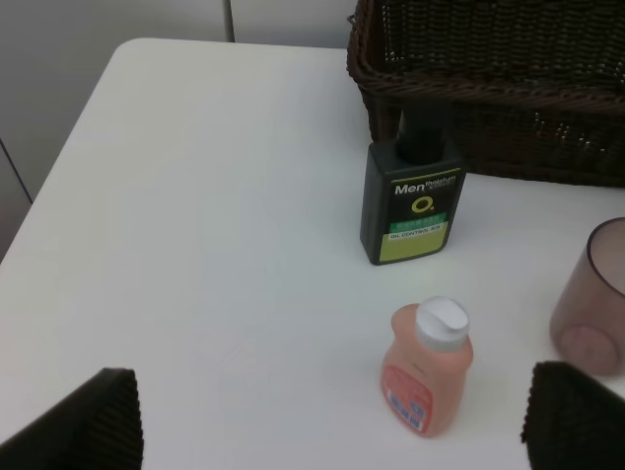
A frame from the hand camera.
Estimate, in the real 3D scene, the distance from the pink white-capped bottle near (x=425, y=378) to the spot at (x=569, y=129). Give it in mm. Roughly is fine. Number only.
278
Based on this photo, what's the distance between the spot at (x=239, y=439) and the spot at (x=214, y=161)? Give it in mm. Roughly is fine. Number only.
294
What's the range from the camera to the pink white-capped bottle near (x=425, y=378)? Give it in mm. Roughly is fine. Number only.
386
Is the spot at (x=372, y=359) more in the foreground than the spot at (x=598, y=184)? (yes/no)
Yes.
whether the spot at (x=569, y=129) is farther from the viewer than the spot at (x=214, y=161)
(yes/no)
No.
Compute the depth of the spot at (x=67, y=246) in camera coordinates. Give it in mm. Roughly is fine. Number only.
545
